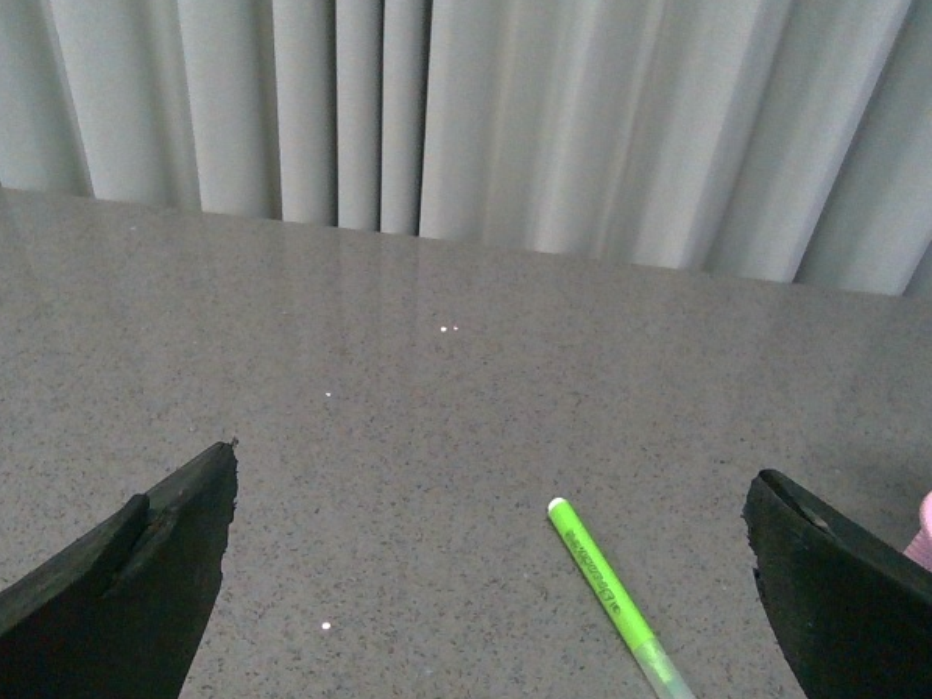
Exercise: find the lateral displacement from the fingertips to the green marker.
Should be 4.1 inches right.
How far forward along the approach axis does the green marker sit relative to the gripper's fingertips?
3.9 inches ahead.
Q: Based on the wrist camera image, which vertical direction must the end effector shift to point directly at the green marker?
Shift down.
